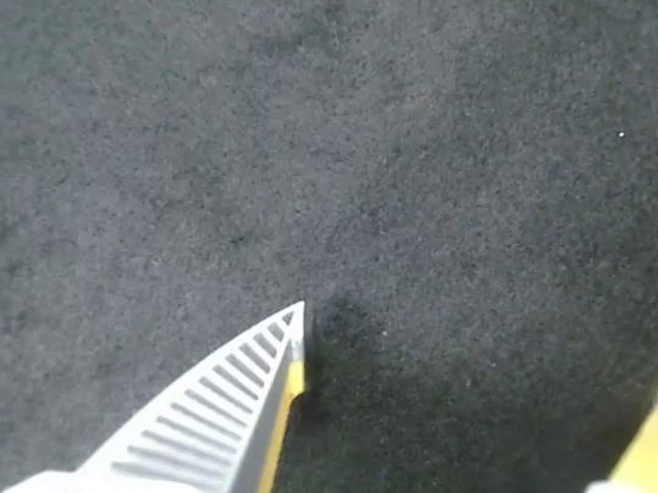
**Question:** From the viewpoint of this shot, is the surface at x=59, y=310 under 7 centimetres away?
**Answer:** no

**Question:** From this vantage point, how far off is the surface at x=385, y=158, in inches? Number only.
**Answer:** 5.3

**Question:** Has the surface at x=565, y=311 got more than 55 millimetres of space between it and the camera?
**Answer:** yes

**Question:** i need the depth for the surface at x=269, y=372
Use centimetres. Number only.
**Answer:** 10.3

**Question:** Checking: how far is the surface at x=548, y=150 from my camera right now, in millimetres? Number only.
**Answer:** 134

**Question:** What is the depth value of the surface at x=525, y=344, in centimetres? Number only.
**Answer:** 13.3

